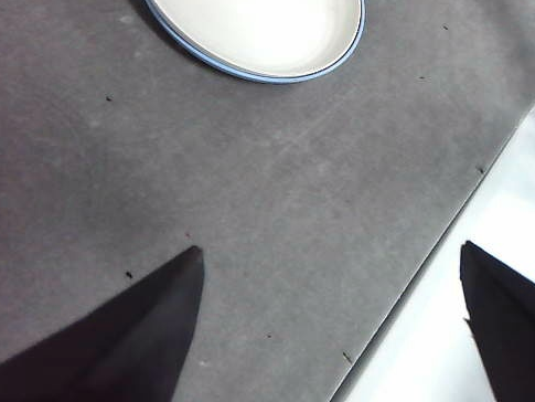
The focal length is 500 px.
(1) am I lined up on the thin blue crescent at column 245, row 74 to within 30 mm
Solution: No
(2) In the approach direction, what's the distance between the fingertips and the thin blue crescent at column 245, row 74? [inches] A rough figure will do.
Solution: Roughly 11 in ahead of the tips.
